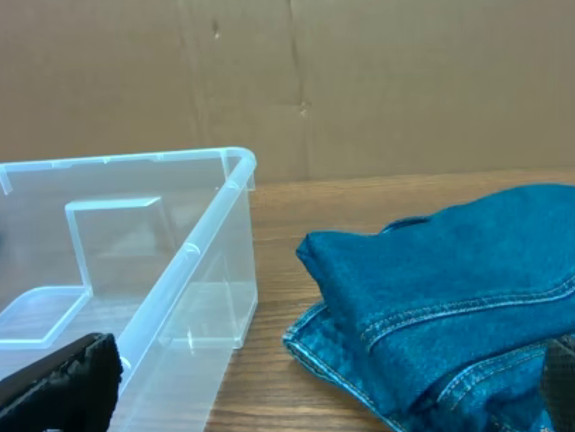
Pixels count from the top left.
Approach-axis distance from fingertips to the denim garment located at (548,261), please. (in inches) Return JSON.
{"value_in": 8.9}
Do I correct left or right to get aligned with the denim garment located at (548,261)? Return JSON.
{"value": "right"}
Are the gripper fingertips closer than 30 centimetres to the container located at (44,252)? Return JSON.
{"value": false}
